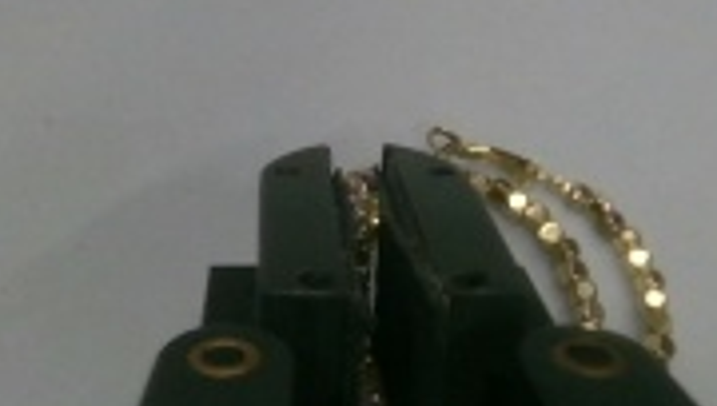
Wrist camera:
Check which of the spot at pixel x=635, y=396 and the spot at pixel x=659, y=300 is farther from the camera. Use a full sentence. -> Checking the spot at pixel x=635, y=396 against the spot at pixel x=659, y=300, the farther from the camera turns out to be the spot at pixel x=659, y=300.
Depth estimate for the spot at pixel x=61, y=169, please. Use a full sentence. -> Looking through the camera, the spot at pixel x=61, y=169 is about 4.7 in away.
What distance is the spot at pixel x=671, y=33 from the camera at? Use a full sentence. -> From the viewpoint of this photo, the spot at pixel x=671, y=33 is 5.4 in away.
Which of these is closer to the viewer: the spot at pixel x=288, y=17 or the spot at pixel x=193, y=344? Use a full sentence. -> Of the two, the spot at pixel x=288, y=17 and the spot at pixel x=193, y=344, the one nearest the camera is the spot at pixel x=193, y=344.
